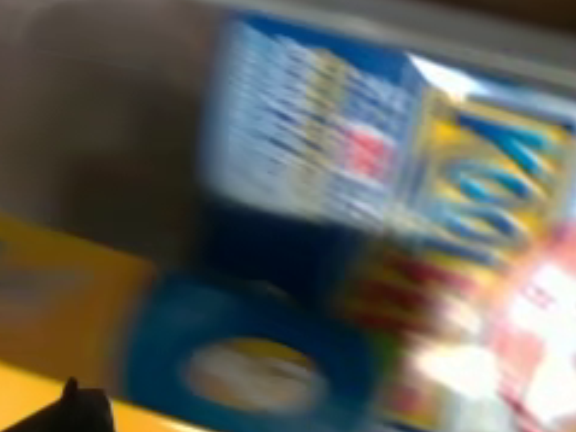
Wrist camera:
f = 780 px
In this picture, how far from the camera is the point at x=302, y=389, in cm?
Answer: 17.7 cm
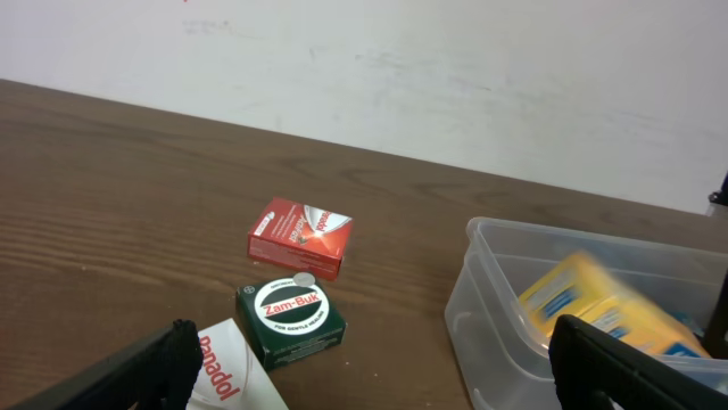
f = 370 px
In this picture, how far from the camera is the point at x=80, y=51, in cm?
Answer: 52.8 cm
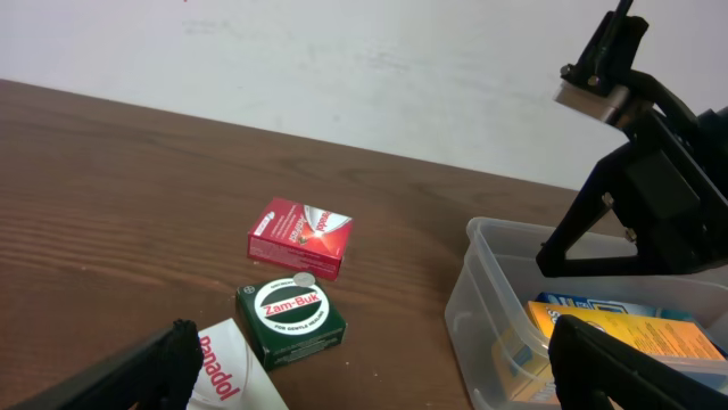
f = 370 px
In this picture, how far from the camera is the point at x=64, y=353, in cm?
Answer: 23.6 cm
